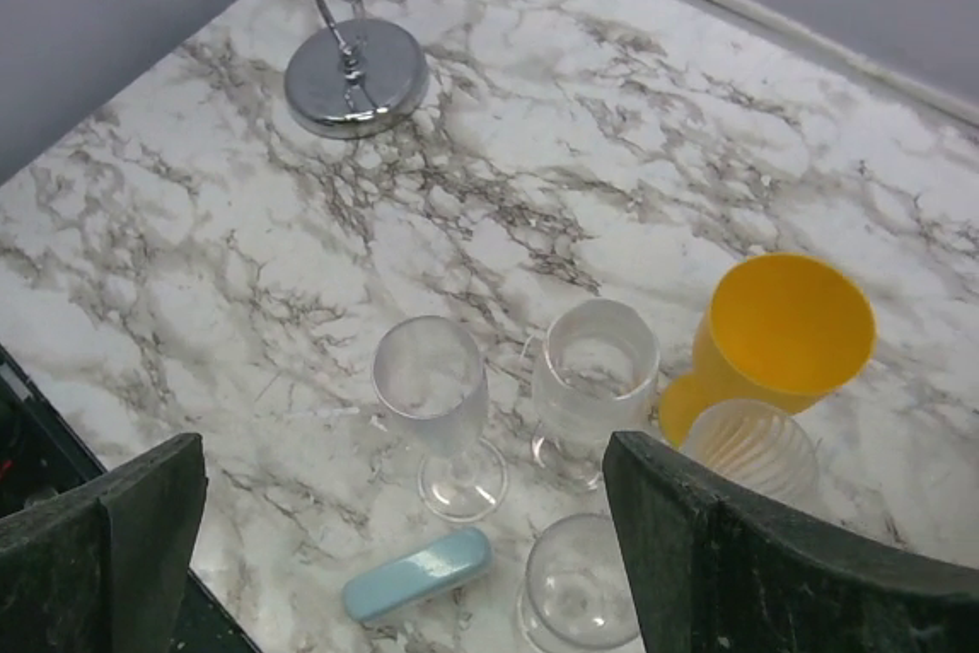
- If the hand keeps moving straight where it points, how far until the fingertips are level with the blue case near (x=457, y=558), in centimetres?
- about 9.7 cm
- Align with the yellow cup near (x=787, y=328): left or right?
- right
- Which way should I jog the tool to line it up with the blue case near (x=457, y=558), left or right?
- right
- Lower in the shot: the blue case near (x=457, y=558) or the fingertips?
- the blue case near (x=457, y=558)
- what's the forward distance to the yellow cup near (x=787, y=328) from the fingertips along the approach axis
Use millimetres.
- about 173 mm
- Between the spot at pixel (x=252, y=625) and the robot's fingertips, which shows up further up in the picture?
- the robot's fingertips
